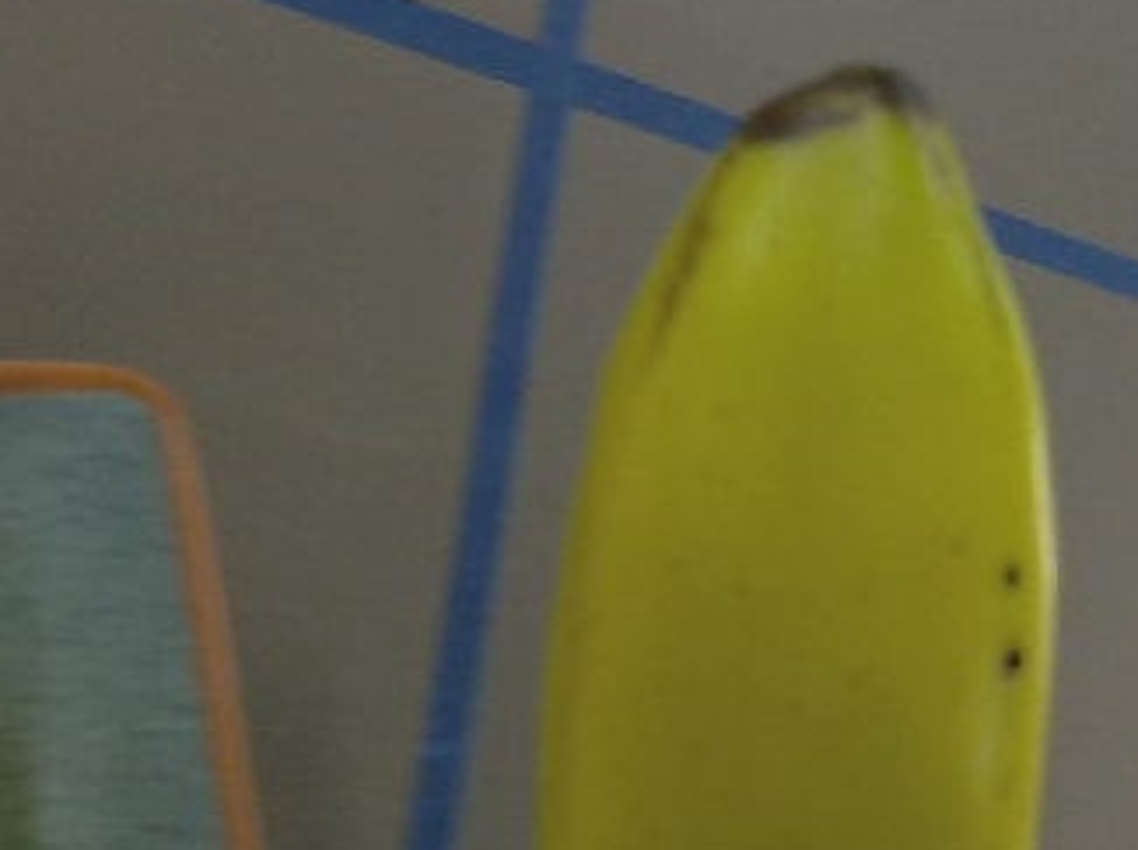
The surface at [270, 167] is 0.00 m above the work surface.
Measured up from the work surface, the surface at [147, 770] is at 0.05 m.
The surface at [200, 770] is 0.05 m above the work surface.
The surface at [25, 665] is 0.05 m above the work surface.
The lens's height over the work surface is 0.29 m.
